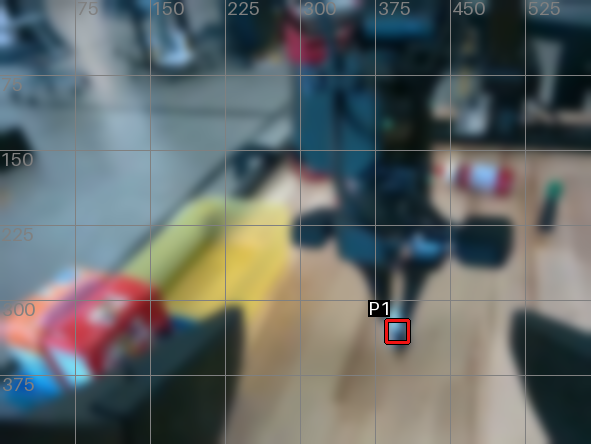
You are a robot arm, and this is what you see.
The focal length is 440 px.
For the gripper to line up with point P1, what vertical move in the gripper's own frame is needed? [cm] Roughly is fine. 14 down
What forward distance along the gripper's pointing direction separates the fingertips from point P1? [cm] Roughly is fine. 23
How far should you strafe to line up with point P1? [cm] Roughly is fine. 4 to the right
